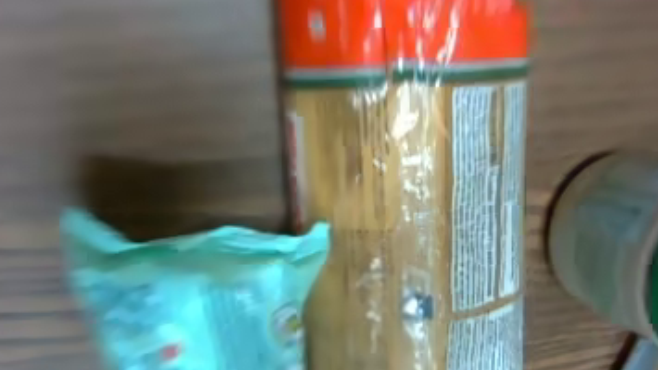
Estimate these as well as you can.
<question>Please compute the straight-line distance between the spot at pixel (427, 269) and the spot at pixel (306, 204). Use centimeters. A rough figure will do. Digits only.</question>
<answer>4</answer>
<question>Compute the depth of the spot at pixel (214, 98) in camera coordinates. Use centimeters. A rough figure will do. Digits only.</question>
<answer>20</answer>
<question>Could you estimate how far the spot at pixel (367, 113) is from the camera? Use centimeters. A rough figure will do. Digits only.</question>
<answer>18</answer>
<question>How far is the spot at pixel (306, 204) from me, looking through this camera? Use centimeters. A rough figure will do. Digits only.</question>
<answer>20</answer>
